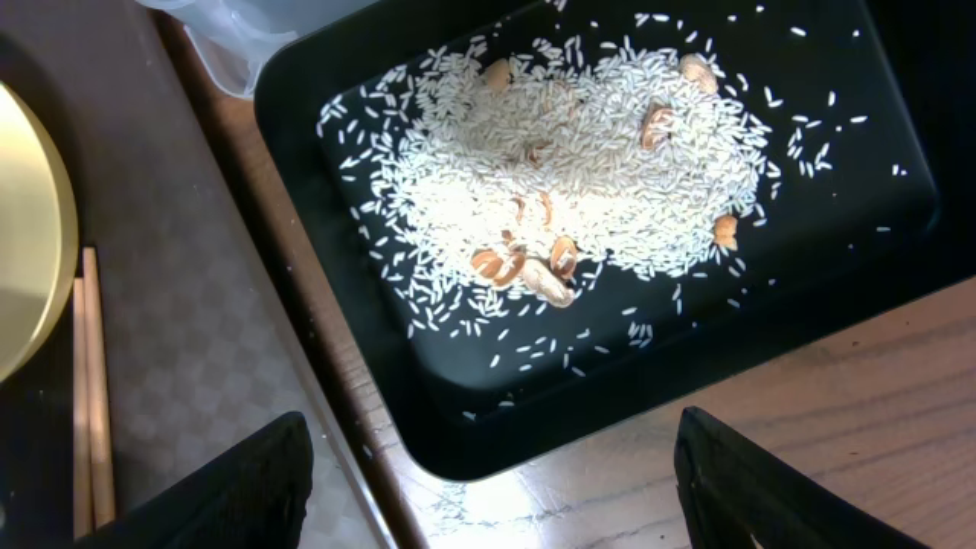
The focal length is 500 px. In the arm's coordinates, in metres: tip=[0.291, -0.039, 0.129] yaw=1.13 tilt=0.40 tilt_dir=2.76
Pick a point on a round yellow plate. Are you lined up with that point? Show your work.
Round yellow plate: pixel (38, 218)
Spot straight below the gripper: (492, 339)
Offset right in the picture ≈ -0.212 m
Offset up in the picture ≈ 0.056 m
Picture right, in the arm's axes = (cos(yaw), sin(yaw)) = (cos(1.13), sin(1.13)) = (0.427, 0.904)
Picture up, in the arm's axes = (-sin(yaw), cos(yaw)) = (-0.904, 0.427)
Move = offset right · picture right + offset up · picture up = -0.212 · (0.427, 0.904) + 0.056 · (-0.904, 0.427) = (-0.141, -0.168) m
New position = tip + move = (0.291, -0.039) + (-0.141, -0.168) = (0.150, -0.207) m
Distance to move = √((-0.141)² + (-0.168)²) = 0.219 m
Lined up (within 0.02 m)? 0.219 ≥ 0.02, so no
